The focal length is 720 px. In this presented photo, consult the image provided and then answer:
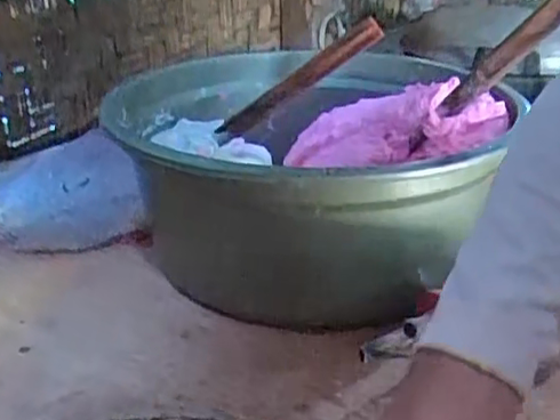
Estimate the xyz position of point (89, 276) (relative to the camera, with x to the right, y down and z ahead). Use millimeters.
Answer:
(-191, 67, 738)

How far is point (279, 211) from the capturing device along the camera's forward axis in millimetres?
588

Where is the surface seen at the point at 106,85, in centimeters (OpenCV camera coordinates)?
(-28.2, -20.5, 118.6)

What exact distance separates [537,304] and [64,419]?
0.391m

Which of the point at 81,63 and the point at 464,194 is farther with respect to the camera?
the point at 81,63

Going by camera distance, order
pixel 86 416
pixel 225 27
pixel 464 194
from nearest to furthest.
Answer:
pixel 86 416, pixel 464 194, pixel 225 27

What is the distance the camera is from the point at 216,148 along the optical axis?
0.722 meters

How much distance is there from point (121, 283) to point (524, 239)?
510 millimetres

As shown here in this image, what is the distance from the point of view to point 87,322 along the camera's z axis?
655 mm

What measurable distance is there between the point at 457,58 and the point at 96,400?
897mm

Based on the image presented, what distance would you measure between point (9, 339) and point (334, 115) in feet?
1.294

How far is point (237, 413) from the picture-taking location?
54.9cm

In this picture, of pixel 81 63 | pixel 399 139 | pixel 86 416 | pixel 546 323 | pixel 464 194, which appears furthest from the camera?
pixel 81 63

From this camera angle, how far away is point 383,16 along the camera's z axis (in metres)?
1.939

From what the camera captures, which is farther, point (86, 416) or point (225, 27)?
point (225, 27)

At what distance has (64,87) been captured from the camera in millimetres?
1121

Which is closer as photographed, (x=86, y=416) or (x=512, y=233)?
(x=512, y=233)

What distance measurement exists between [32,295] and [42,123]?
463 millimetres

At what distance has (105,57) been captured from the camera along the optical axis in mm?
1159

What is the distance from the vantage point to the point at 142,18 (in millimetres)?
1191

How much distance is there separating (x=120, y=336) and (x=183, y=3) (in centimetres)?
80.3

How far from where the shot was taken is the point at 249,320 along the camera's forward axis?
25.98 inches

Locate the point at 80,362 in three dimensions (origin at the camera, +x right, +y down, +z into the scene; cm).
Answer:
(-16.3, 12.5, 60.2)
